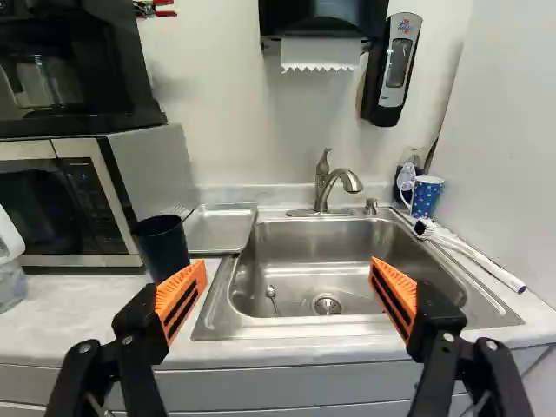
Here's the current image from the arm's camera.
From the camera's viewpoint, the closer of the brush at pixel column 473, row 254 and the blue patterned mug at pixel column 426, row 196 is the brush.
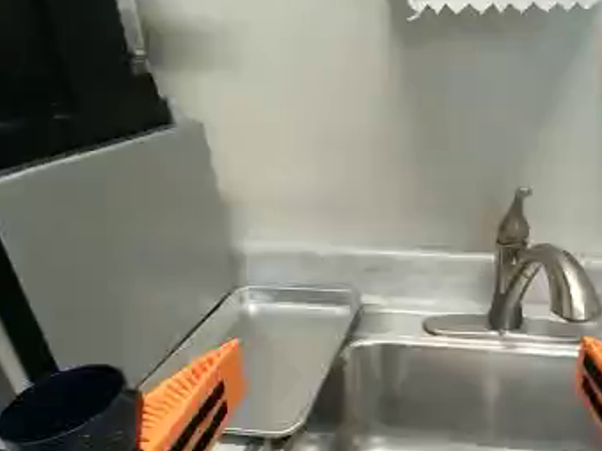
From the camera's viewpoint, the closer of the surface at column 39, row 435 and the surface at column 491, row 180 is the surface at column 39, row 435.
